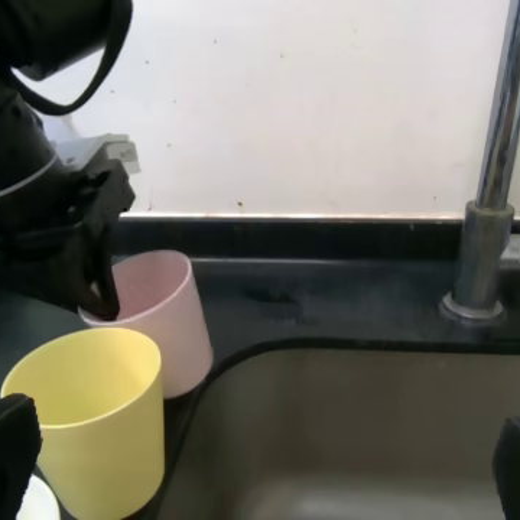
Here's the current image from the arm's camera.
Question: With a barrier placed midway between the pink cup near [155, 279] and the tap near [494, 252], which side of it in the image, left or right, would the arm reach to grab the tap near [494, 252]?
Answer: right

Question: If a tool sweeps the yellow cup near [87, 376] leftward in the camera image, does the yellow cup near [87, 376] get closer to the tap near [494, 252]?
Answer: no

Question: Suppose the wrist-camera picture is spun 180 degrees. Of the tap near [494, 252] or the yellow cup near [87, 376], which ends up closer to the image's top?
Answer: the yellow cup

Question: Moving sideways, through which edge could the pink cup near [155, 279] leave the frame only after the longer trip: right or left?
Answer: right

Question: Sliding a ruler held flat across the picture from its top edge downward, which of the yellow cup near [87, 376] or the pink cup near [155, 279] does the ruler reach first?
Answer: the pink cup

